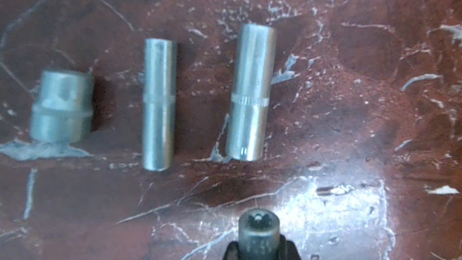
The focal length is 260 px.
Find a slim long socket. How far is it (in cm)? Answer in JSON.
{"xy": [159, 69], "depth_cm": 9.7}
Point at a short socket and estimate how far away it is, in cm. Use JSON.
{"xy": [62, 107], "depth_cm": 9.2}
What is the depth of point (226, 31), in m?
0.11
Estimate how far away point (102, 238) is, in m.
0.12
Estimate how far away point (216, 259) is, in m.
0.12
